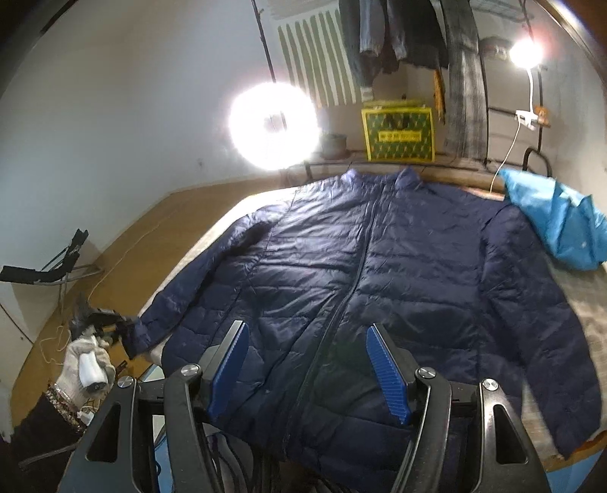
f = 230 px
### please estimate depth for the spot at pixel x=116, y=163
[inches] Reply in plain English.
Along the camera's viewing axis, the spot at pixel x=116, y=163 is 65.8 inches out.

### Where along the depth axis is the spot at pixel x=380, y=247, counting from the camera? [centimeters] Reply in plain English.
Measured from the camera, the spot at pixel x=380, y=247 is 39.2 centimeters away.

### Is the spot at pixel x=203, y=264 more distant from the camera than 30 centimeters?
yes

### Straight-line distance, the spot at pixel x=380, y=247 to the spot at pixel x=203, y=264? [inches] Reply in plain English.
Going straight from the spot at pixel x=380, y=247 to the spot at pixel x=203, y=264 covers 14.1 inches.

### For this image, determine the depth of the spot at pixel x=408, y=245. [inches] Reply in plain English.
Relative to the camera, the spot at pixel x=408, y=245 sits at a depth of 14.9 inches.

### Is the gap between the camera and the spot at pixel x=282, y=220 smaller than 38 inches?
yes

